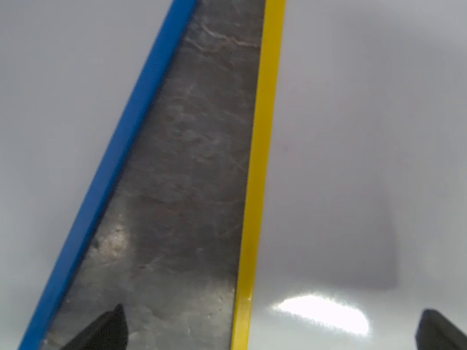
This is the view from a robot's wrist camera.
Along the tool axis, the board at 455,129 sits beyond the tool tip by 34 millimeters.
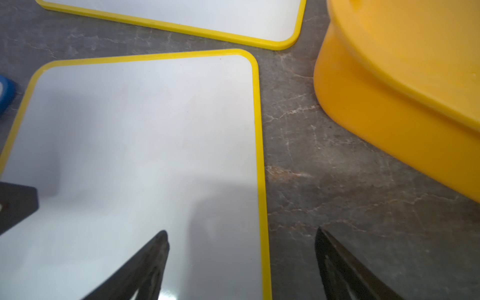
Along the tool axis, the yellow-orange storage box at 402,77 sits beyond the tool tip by 7 millimeters.
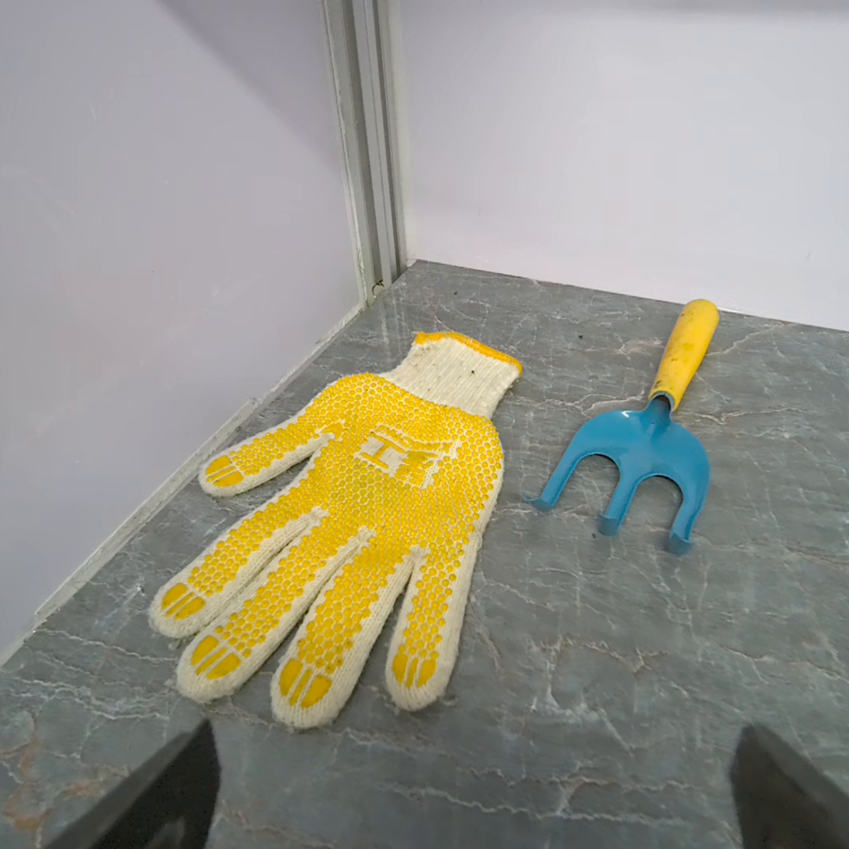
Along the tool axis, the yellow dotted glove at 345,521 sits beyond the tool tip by 151 millimeters.
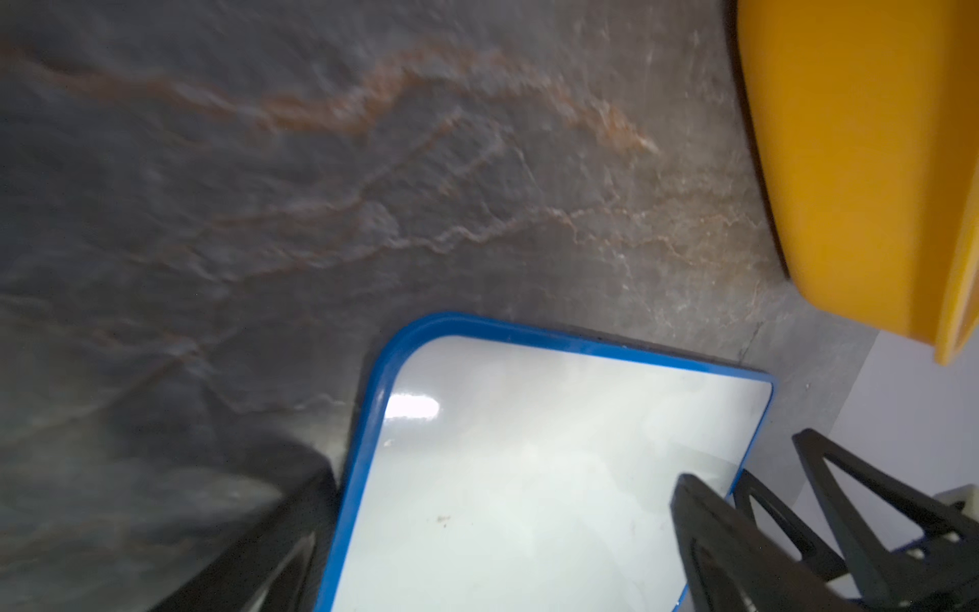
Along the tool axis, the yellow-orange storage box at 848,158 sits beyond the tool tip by 68 millimeters.
